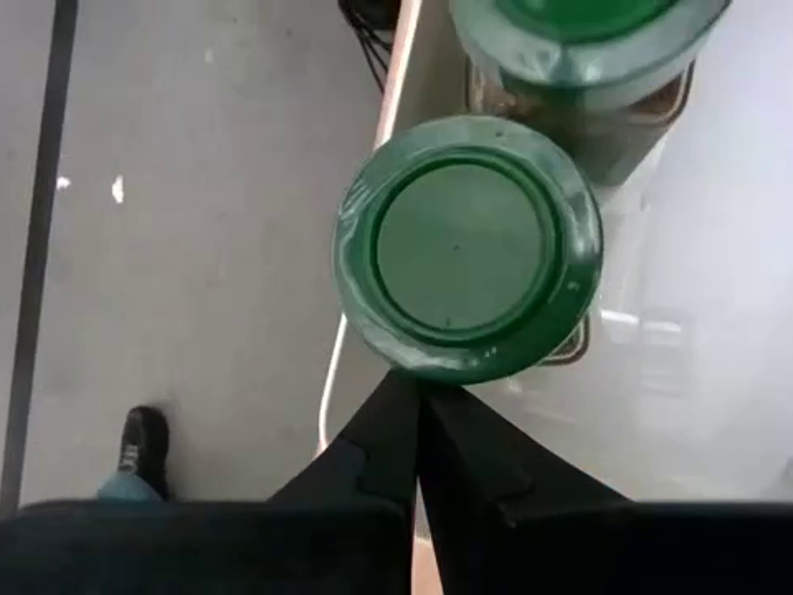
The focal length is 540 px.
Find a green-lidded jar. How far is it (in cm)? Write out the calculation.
Location: (468, 233)
Endpoints: (468, 116), (468, 382)
Size in the image = 382 - 116 = 266 px
Actual size ≈ 4.4 cm
Distance from the camera = focal length * actual size / size in the image = 540 * 4.4 / 266 = 8.9 cm
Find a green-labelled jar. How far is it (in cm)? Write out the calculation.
Location: (585, 55)
Endpoints: (470, 55), (694, 55)
Size in the image = 694 - 470 = 224 px
Actual size ≈ 3.3 cm
Distance from the camera = focal length * actual size / size in the image = 540 * 3.3 / 224 = 8.0 cm
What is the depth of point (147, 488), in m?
1.115
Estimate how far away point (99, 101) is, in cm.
125.6
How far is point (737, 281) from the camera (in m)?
0.167
